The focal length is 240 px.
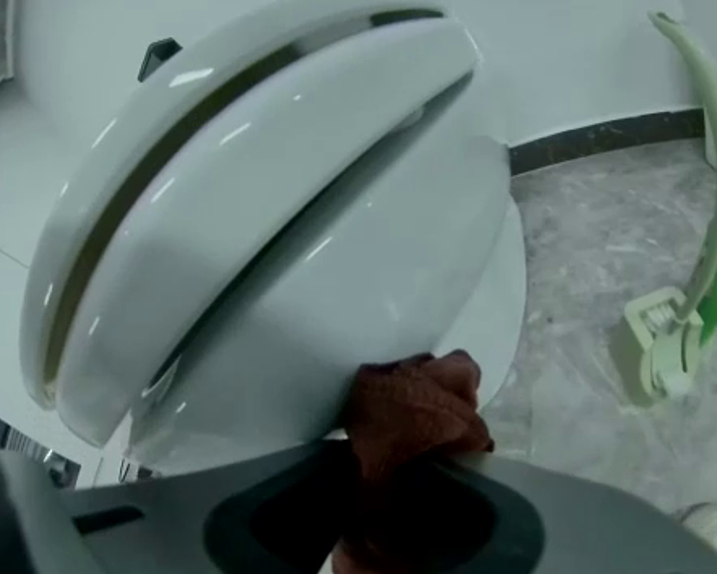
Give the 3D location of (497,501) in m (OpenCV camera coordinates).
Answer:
(0.036, 0.056, 0.044)

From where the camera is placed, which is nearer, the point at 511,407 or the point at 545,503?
the point at 545,503

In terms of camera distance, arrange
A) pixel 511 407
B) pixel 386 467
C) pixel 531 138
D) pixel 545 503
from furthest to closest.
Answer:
pixel 531 138, pixel 511 407, pixel 386 467, pixel 545 503

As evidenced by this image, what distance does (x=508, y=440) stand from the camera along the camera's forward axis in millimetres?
288

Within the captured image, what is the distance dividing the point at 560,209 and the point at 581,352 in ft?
1.268

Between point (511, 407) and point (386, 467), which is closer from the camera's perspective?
point (386, 467)

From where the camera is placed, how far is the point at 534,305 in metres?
0.399

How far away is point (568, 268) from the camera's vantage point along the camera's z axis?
0.396 metres

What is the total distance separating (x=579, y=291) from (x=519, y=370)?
0.638 feet

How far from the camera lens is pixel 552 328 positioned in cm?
35.1

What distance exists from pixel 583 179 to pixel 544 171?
0.447 feet

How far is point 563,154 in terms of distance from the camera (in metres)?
0.573

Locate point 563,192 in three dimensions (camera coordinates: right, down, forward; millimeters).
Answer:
(539, -272, 521)

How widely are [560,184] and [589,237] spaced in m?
0.242

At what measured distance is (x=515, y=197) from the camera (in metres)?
0.626

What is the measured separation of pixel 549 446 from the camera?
0.246 m

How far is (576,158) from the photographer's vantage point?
0.557 meters

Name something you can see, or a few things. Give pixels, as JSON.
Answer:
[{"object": "dark red cloth", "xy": [411, 399]}]
